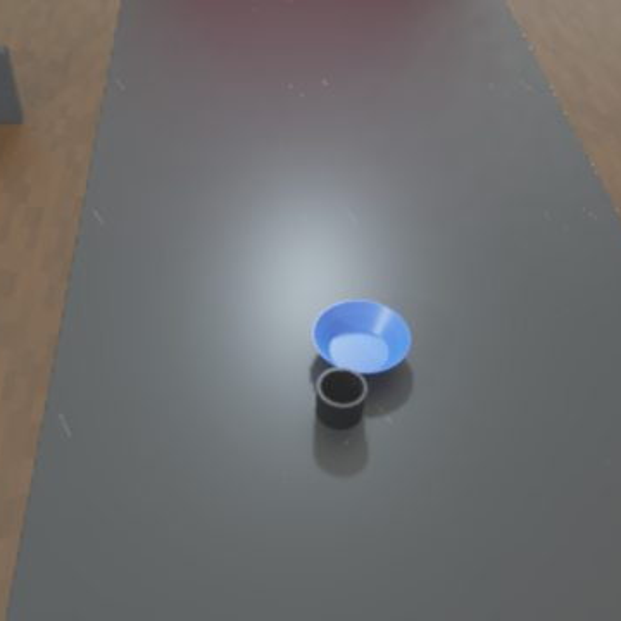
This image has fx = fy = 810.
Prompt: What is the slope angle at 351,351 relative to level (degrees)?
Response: 0°

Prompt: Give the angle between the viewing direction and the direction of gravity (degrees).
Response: 44°

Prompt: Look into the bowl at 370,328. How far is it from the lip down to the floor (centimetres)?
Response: 2.4 cm

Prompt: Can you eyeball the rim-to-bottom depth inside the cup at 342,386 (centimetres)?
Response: 3.4 cm

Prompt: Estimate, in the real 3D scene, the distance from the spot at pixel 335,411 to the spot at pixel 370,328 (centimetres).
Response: 13.9 cm

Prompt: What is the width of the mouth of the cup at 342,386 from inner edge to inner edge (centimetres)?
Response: 4.2 cm

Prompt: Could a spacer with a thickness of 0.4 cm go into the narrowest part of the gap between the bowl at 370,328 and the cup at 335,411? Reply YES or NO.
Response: YES

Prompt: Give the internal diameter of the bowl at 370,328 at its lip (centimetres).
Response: 9.8 cm

